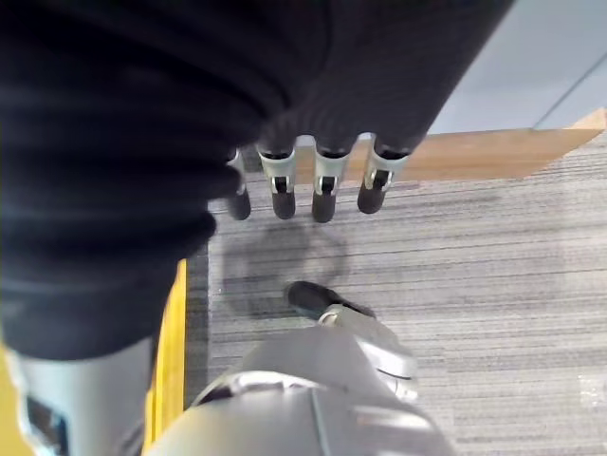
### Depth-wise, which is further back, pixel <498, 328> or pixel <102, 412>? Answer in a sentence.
Pixel <498, 328> is deeper.

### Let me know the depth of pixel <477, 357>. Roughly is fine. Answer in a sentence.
Its depth is about 22 inches.

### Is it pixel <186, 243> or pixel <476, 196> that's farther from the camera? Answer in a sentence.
Pixel <476, 196> is farther.

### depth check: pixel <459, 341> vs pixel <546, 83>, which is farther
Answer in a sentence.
Pixel <459, 341> is the more distant one.

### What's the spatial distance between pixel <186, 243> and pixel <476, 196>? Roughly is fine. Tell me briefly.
About 26 inches.

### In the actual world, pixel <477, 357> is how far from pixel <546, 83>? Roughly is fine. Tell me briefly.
18 inches or so.

